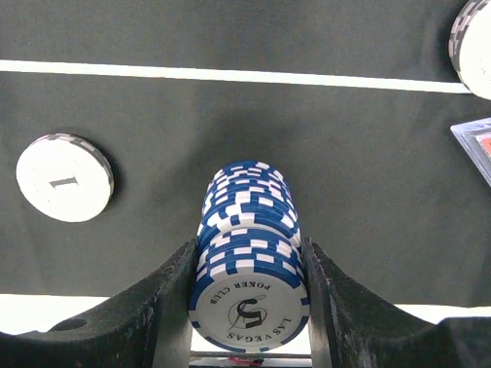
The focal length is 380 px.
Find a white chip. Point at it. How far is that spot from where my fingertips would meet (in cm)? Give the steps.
Where the fingertips would meet: pixel (252, 252), depth: about 14.9 cm
White chip: pixel (65, 180), depth: about 16.6 cm
Ahead = object depth - fingertip depth = 16.6 - 14.9 = 1.7 cm
Right of the fingertips: about -8.3 cm
Down from the fingertips: about -2.9 cm
Straight-line distance = sqrt(ahead^2 + right^2 + down^2) = sqrt(1.7^2 + (-8.3)^2 + (-2.9)^2) = 9.0 cm
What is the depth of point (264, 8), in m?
0.145
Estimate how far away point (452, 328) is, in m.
0.036
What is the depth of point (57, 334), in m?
0.063
